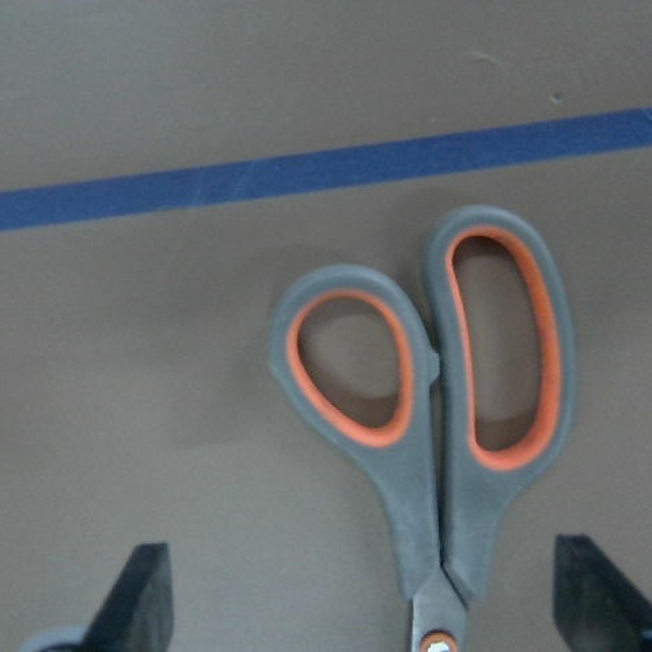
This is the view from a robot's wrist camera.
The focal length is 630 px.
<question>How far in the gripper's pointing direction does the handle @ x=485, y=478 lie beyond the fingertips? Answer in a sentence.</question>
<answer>In the gripper's forward direction, the gap from the tips to the handle @ x=485, y=478 measures 0.9 cm.</answer>
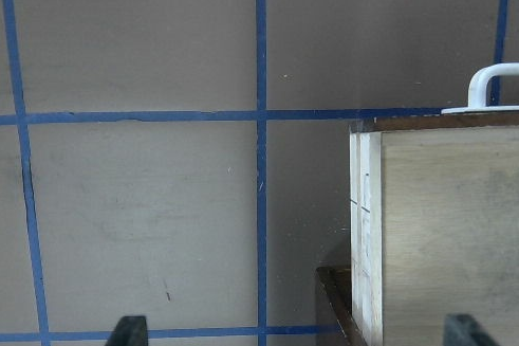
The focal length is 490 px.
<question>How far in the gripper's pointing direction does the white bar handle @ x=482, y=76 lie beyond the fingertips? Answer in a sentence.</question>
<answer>In the gripper's forward direction, the gap from the tips to the white bar handle @ x=482, y=76 measures 21.6 cm.</answer>
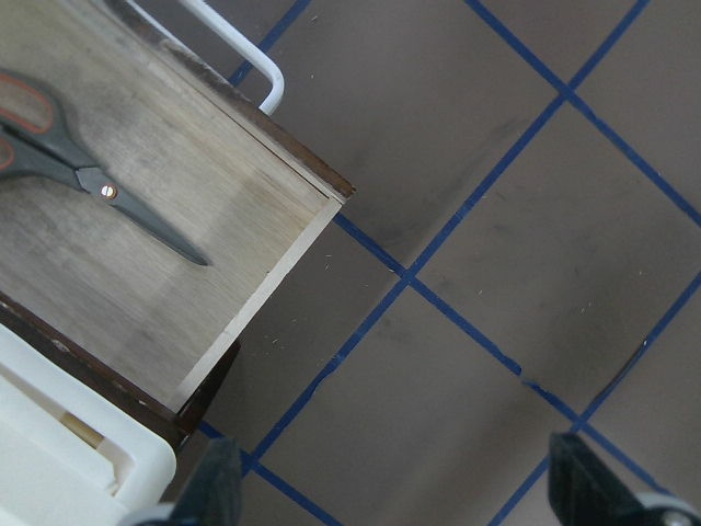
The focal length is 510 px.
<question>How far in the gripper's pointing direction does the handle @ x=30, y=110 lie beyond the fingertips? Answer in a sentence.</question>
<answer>In the gripper's forward direction, the gap from the tips to the handle @ x=30, y=110 measures 19.5 cm.</answer>
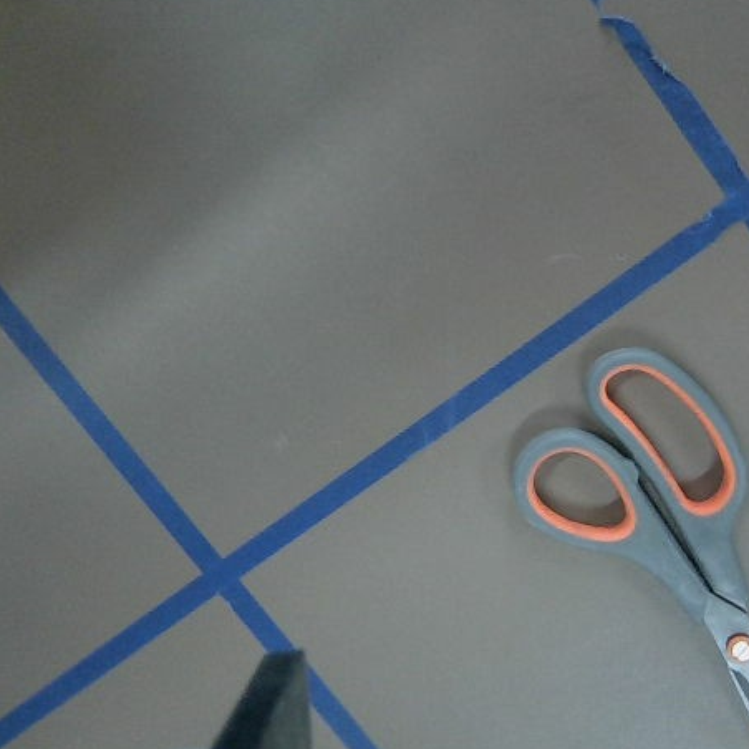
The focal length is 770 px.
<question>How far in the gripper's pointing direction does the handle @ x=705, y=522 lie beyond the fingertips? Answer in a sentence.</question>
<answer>In the gripper's forward direction, the gap from the tips to the handle @ x=705, y=522 measures 11.8 cm.</answer>
